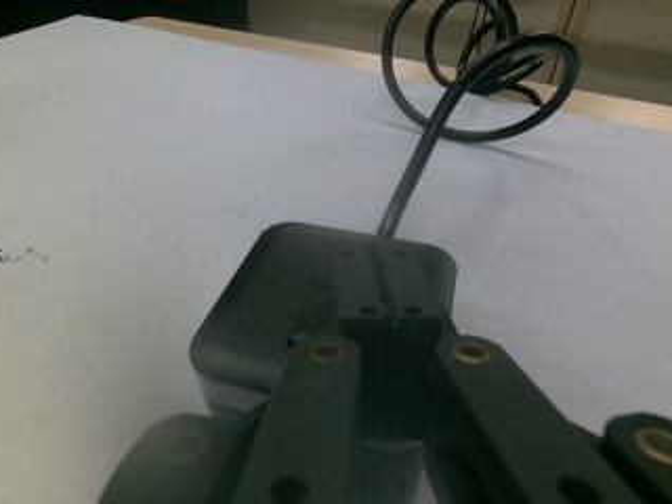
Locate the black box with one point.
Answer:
[326,301]

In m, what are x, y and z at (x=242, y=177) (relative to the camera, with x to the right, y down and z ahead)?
(-0.055, -0.044, 0.269)

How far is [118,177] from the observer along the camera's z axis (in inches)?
10.69

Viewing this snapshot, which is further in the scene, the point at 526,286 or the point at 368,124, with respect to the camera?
the point at 368,124

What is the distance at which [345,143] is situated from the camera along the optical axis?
297 millimetres

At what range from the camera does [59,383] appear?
0.166 meters

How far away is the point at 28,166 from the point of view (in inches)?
11.15

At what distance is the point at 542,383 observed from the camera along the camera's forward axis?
0.163 m

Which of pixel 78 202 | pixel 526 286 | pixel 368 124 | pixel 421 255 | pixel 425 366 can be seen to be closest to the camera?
pixel 425 366

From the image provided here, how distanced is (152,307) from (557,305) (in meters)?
0.170

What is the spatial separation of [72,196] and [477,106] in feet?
0.913

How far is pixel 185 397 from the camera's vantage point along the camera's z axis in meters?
0.160

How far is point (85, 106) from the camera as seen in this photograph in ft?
1.151

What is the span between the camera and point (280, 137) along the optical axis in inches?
12.01

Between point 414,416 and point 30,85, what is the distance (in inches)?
17.71

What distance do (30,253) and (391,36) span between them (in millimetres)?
255

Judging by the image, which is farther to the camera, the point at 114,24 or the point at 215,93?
the point at 114,24

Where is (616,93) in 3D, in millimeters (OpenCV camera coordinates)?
(769, -436, 1256)
